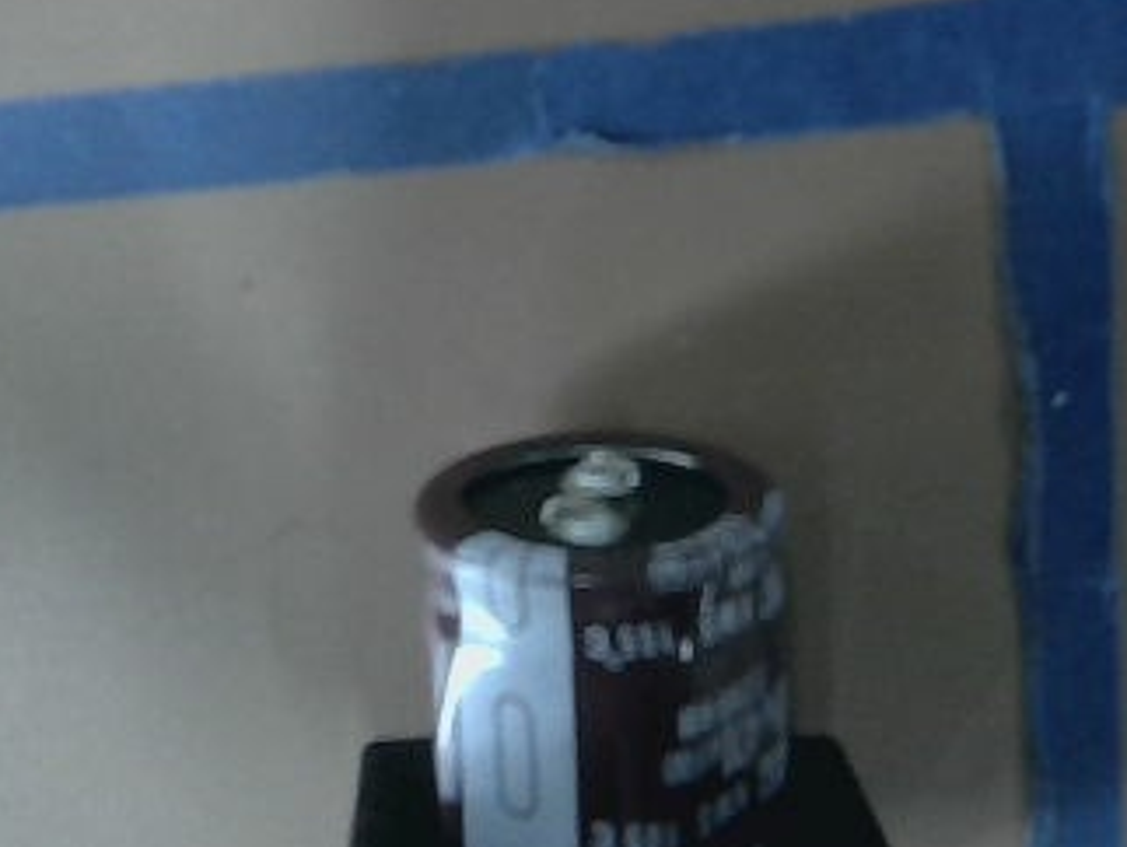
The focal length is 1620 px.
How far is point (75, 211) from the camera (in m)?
0.147
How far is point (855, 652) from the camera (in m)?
0.152
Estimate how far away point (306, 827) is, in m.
0.163
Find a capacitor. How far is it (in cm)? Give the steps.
Location: (607, 568)
Edge pixels: (439, 772), (785, 759)
Apparent size = √((785 - 439)² + (772 - 759)²) = 346 px
Physical size ≈ 2.8 cm
Depth = focal length × physical size / apparent size = 1620 × 2.8 / 346 = 13.1 cm
